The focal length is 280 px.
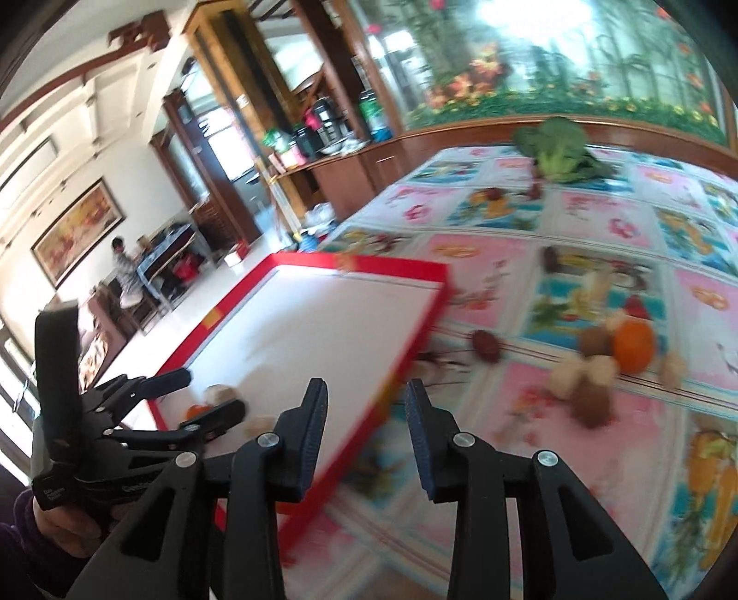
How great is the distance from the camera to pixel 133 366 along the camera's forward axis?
232.4 centimetres

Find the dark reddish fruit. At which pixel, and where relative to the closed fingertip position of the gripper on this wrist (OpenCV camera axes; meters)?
[485, 345], offset (0.080, -0.014, 0.050)

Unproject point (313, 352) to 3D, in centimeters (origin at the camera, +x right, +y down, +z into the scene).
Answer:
(-4.7, 3.6, 24.8)

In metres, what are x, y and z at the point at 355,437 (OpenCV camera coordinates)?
(-0.006, 0.073, 0.153)

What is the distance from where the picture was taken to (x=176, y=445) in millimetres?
119

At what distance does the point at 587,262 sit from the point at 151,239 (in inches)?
191.42

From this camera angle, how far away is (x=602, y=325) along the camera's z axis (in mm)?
140

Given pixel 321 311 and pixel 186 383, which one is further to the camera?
pixel 321 311

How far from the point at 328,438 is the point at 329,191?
68.07 inches

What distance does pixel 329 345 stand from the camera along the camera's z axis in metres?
0.248

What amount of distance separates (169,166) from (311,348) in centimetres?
500.1

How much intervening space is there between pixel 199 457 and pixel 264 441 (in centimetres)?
2.1

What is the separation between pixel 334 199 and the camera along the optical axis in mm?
1694

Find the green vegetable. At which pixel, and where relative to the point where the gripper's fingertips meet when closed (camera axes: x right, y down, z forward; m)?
(556, 150), offset (0.273, -0.269, 0.162)

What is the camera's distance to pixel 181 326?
246.5 cm

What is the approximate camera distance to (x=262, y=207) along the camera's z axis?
12.005ft

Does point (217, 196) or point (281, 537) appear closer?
point (281, 537)

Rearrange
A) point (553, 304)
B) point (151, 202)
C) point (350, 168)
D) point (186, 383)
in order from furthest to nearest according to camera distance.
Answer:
point (151, 202)
point (350, 168)
point (186, 383)
point (553, 304)

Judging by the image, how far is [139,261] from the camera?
2736 millimetres
